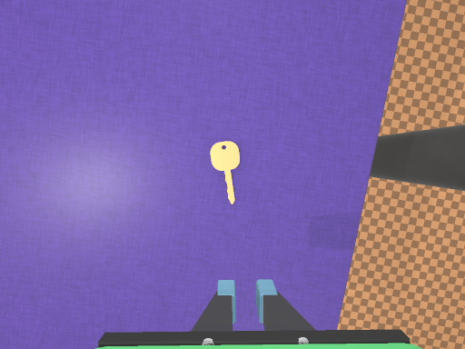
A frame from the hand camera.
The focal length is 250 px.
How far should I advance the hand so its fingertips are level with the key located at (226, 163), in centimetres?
It's 9.1cm.
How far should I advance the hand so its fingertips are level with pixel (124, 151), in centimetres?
It's 9.6cm.
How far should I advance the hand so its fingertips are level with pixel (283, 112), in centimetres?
It's 9.3cm.
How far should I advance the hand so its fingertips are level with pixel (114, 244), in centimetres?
It's 9.7cm.
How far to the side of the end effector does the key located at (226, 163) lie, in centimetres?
That's 1.1cm left.
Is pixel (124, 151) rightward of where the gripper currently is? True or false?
false
